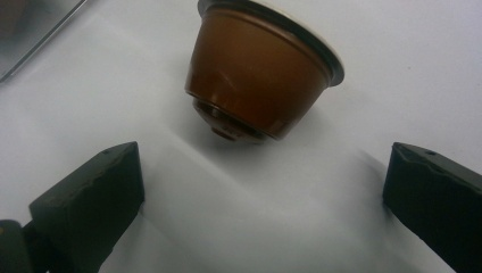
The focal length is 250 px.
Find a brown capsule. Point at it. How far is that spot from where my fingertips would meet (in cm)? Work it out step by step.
Where the fingertips would meet: at (260, 150), depth ≈ 11.2 cm
Brown capsule: at (262, 73), depth ≈ 6.6 cm
Forward = object depth - fingertip depth = 6.6 - 11.2 = -4.6 cm
Right of the fingertips ≈ -0.3 cm
Down from the fingertips ≈ -2.3 cm
Straight-line distance = sqrt(forward^2 + right^2 + down^2) = sqrt((-4.6)^2 + (-0.3)^2 + (-2.3)^2) = 5.2 cm
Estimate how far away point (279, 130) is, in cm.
7.5
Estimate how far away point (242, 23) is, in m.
0.07
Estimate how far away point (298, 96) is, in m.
0.07
